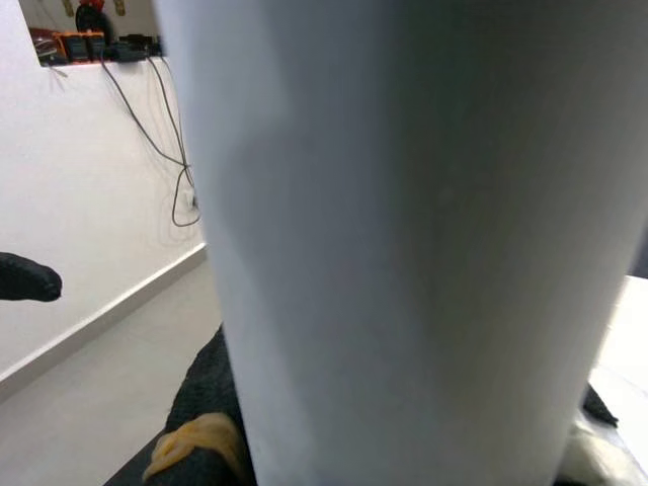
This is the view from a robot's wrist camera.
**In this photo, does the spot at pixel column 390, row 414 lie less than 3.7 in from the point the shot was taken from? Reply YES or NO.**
YES.

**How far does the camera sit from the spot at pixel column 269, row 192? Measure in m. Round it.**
Maybe 0.05 m.

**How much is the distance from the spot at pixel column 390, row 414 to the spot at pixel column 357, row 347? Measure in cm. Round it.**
About 1 cm apart.

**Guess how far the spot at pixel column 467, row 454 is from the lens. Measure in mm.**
Looks like 58 mm.

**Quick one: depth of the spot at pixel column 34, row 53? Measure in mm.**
Approximately 1055 mm.

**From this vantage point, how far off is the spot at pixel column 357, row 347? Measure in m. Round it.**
The camera is 0.05 m from the spot at pixel column 357, row 347.

